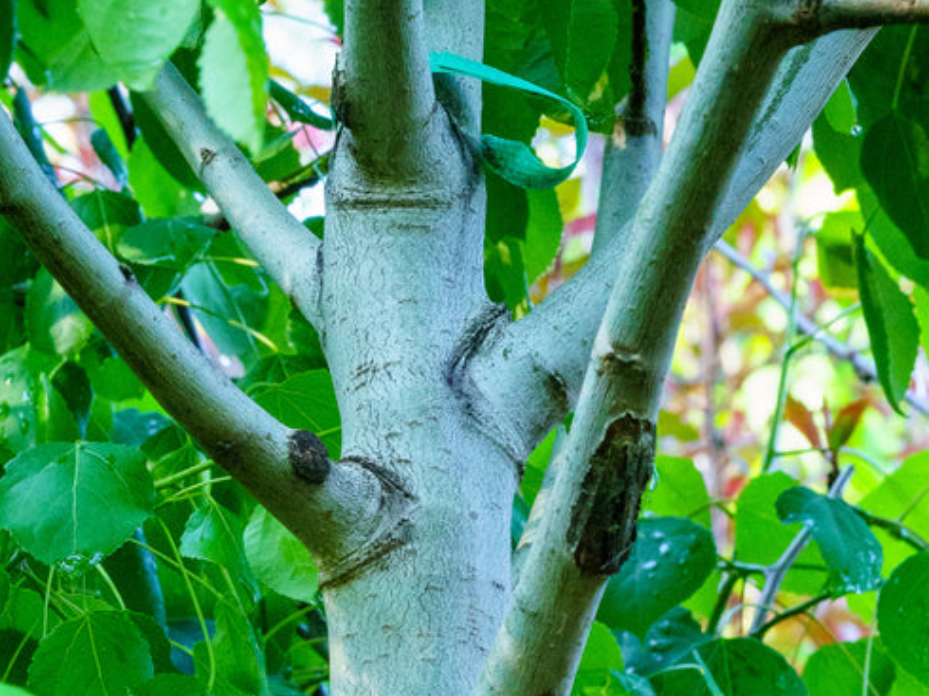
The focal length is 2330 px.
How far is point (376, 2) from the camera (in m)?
0.735
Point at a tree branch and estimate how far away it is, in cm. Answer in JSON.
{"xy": [609, 423], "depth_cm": 63.8}
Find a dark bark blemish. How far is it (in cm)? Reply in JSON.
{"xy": [611, 497], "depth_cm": 63.9}
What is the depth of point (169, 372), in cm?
71.1
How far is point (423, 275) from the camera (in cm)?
80.8
